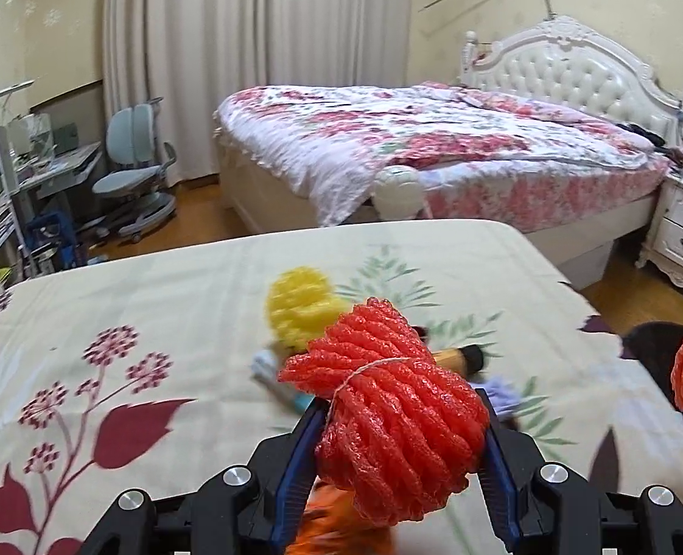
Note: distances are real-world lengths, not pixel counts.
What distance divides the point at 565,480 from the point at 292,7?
3.189m

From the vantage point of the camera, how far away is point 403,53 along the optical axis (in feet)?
9.731

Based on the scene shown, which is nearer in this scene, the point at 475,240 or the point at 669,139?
the point at 475,240

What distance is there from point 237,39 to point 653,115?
9.264 ft

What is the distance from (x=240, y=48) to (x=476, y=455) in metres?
3.011

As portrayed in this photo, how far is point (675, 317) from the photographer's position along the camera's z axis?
1.183 metres

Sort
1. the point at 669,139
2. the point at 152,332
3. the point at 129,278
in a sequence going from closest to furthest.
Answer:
the point at 152,332 < the point at 129,278 < the point at 669,139

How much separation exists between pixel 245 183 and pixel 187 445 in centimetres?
169.5

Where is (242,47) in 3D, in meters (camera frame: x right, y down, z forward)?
(-0.800, -1.732, 2.374)

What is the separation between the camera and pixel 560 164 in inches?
35.49

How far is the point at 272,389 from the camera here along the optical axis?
24.0cm

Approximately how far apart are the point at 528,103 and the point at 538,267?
1.715m

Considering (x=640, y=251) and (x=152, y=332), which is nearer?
(x=152, y=332)

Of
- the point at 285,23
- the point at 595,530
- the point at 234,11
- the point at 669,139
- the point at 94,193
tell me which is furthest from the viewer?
the point at 285,23

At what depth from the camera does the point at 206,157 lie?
2.692 m

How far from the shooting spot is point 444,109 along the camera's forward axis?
1.440m

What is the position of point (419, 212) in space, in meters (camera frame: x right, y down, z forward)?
(0.142, -0.121, 0.676)

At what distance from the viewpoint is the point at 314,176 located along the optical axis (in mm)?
751

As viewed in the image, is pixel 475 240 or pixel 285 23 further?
pixel 285 23

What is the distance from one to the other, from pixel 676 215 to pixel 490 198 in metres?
1.360

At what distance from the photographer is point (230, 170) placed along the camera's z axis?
77.89 inches

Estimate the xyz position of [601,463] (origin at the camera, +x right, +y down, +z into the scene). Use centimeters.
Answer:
(15.7, 11.3, 16.7)

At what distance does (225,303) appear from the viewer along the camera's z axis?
32.9 cm
